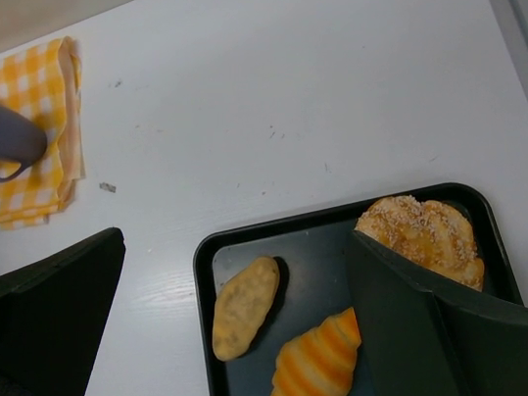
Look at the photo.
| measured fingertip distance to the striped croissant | 30.5 centimeters |
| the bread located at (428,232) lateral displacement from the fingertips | right by 17.5 centimeters |
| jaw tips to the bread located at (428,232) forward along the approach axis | 11.9 centimeters |
